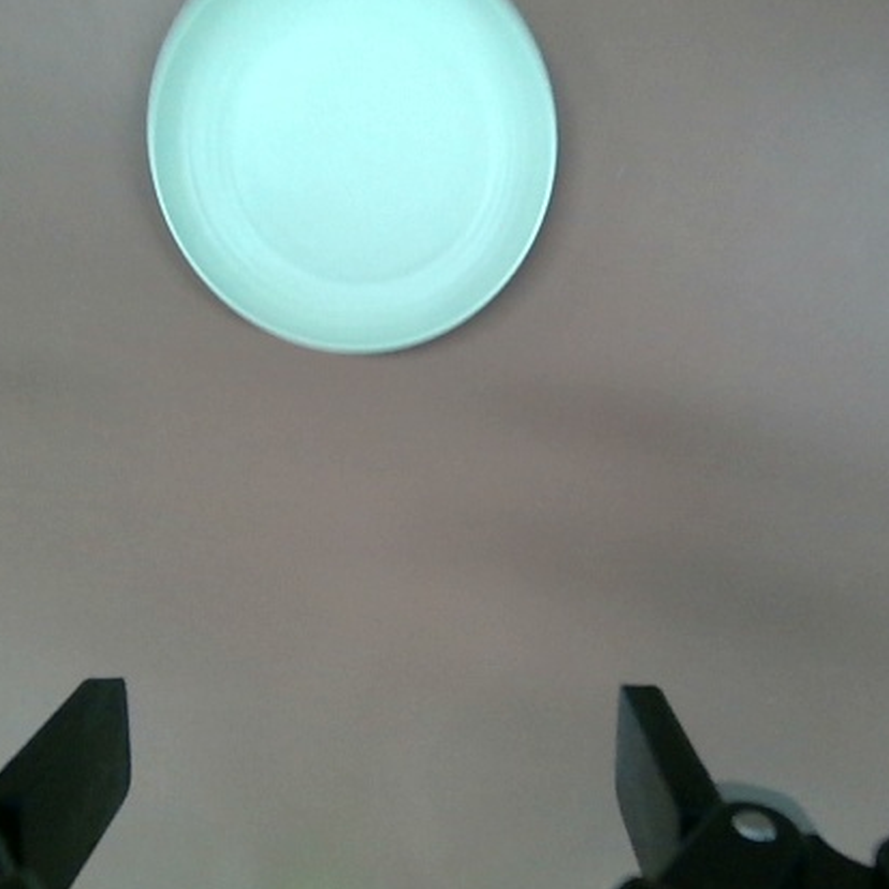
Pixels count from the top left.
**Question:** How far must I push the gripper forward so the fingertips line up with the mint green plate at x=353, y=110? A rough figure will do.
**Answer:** 33 centimetres

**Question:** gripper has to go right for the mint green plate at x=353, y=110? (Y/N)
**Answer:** N

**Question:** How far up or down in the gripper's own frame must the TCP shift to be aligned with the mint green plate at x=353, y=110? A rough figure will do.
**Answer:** 19 centimetres up

